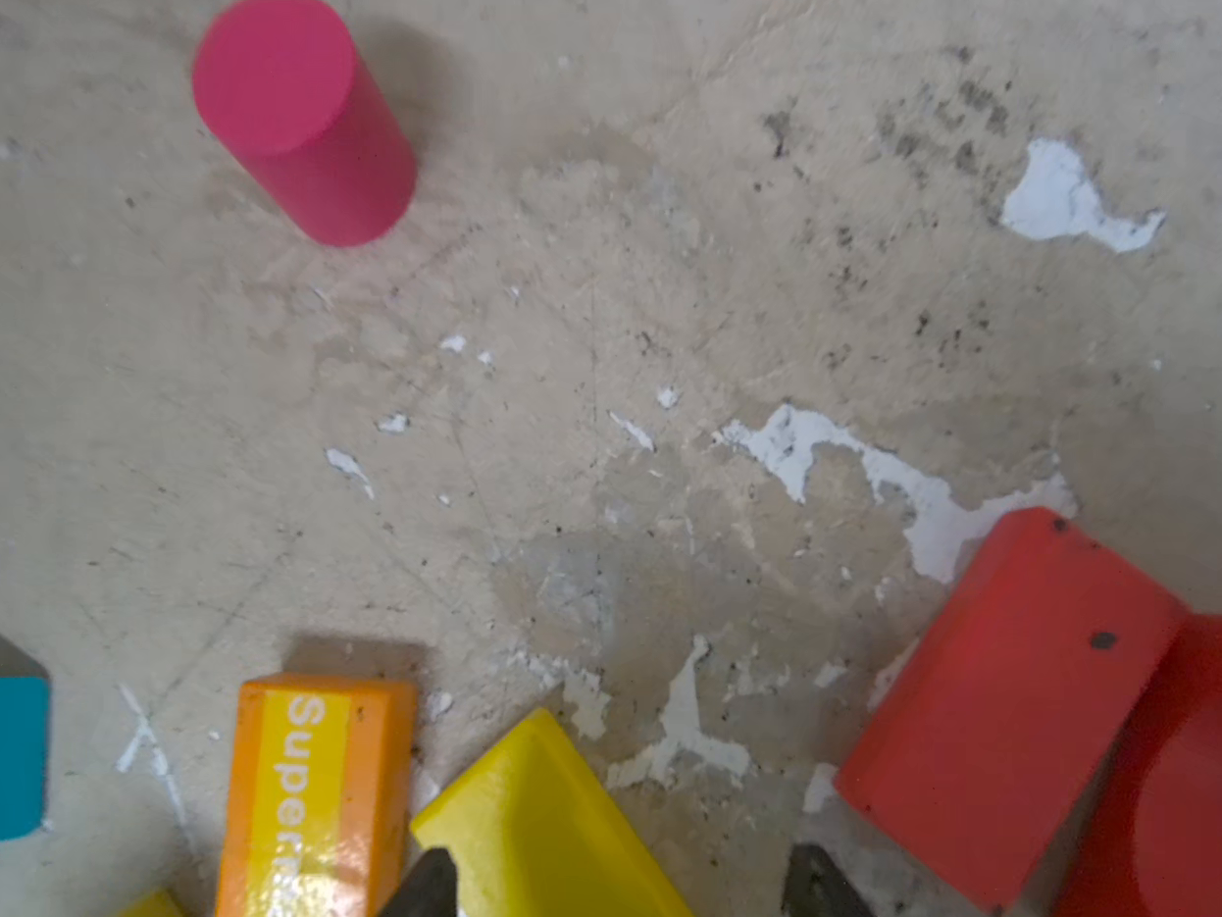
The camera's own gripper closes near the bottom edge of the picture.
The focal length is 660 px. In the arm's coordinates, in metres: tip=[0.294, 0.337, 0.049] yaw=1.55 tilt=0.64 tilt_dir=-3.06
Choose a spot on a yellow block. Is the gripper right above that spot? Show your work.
Yellow block: at (576, 906)
Spot straight below the gripper: (621, 843)
Gap right in the picture ≈ -0.008 m
Gap up in the picture ≈ -0.010 m
Picture right, in the arm's axes = (cos(yaw), sin(yaw)) = (cos(1.55), sin(1.55)) = (0.021, 1.000)
Picture up, in the arm's axes = (-sin(yaw), cos(yaw)) = (-1.000, 0.021)
Move = gap right × picture right + gap up × picture up = -0.008 × (0.021, 1.000) + (-0.010) × (-1.000, 0.021) = (0.010, -0.008) m
Goal = tip + move = (0.294, 0.337) + (0.010, -0.008) = (0.304, 0.329) m
Distance to move = √(0.010² + (-0.008)²) = 0.013 m
Lined up (within 0.02 m)? 0.013 < 0.02, so yes
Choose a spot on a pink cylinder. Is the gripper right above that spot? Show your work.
Pink cylinder: at (299, 117)
Spot straight below the gripper: (621, 843)
Gap right in the picture ≈ -0.053 m
Gap up in the picture ≈ 0.115 m
Picture right, in the arm's axes = (cos(yaw), sin(yaw)) = (cos(1.55), sin(1.55)) = (0.021, 1.000)
Picture up, in the arm's axes = (-sin(yaw), cos(yaw)) = (-1.000, 0.021)
Move = gap right × picture right + gap up × picture up = -0.053 × (0.021, 1.000) + 0.115 × (-1.000, 0.021) = (-0.116, -0.051) m
Goal = tip + move = (0.294, 0.337) + (-0.116, -0.051) = (0.178, 0.286) m
Distance to move = √((-0.116)² + (-0.051)²) = 0.127 m
Lined up (within 0.02 m)? 0.127 ≥ 0.02, so no
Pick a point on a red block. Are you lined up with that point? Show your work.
Red block: at (1004, 703)
Spot straight below the gripper: (621, 843)
Gap right in the picture ≈ 0.065 m
Gap up in the picture ≈ 0.022 m
Picture right, in the arm's axes = (cos(yaw), sin(yaw)) = (cos(1.55), sin(1.55)) = (0.021, 1.000)
Picture up, in the arm's axes = (-sin(yaw), cos(yaw)) = (-1.000, 0.021)
Move = gap right × picture right + gap up × picture up = 0.065 × (0.021, 1.000) + 0.022 × (-1.000, 0.021) = (-0.021, 0.065) m
Goal = tip + move = (0.294, 0.337) + (-0.021, 0.065) = (0.273, 0.402) m
Distance to move = √((-0.021)² + 0.065²) = 0.068 m
Lined up (within 0.02 m)? 0.068 ≥ 0.02, so no
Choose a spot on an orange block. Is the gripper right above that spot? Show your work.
Orange block: at (309, 843)
Spot straight below the gripper: (621, 843)
Gap right in the picture ≈ -0.055 m
Gap up in the picture ≈ -0.001 m
Picture right, in the arm's axes = (cos(yaw), sin(yaw)) = (cos(1.55), sin(1.55)) = (0.021, 1.000)
Picture up, in the arm's axes = (-sin(yaw), cos(yaw)) = (-1.000, 0.021)
Move = gap right × picture right + gap up × picture up = -0.055 × (0.021, 1.000) + (-0.001) × (-1.000, 0.021) = (0.000, -0.055) m
Goal = tip + move = (0.294, 0.337) + (0.000, -0.055) = (0.294, 0.282) m
Distance to move = √(0.000² + (-0.055)²) = 0.055 m
Lined up (within 0.02 m)? 0.055 ≥ 0.02, so no
